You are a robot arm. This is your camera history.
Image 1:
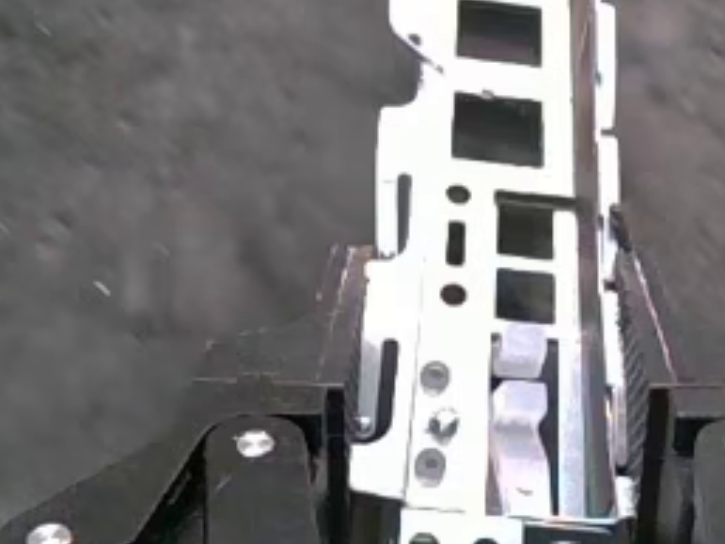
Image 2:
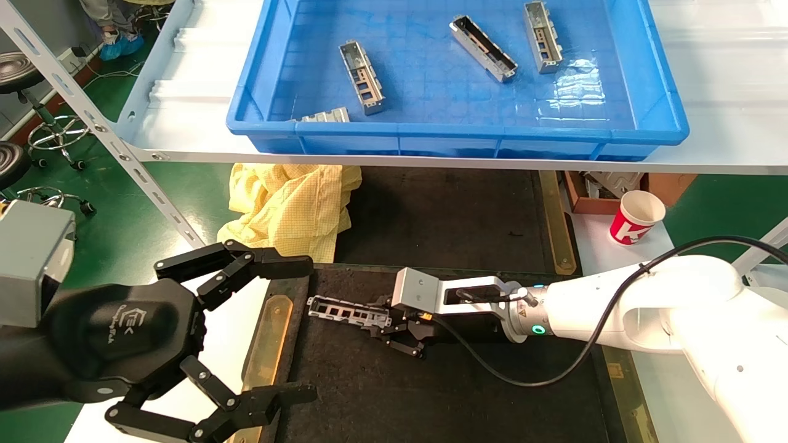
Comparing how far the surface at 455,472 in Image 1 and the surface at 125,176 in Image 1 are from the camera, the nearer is the surface at 455,472 in Image 1.
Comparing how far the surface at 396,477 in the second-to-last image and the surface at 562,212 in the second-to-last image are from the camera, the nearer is the surface at 396,477 in the second-to-last image.
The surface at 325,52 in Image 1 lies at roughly 208 millimetres from the camera.
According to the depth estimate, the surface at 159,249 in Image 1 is 186 millimetres from the camera.
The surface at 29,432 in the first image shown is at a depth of 169 millimetres.
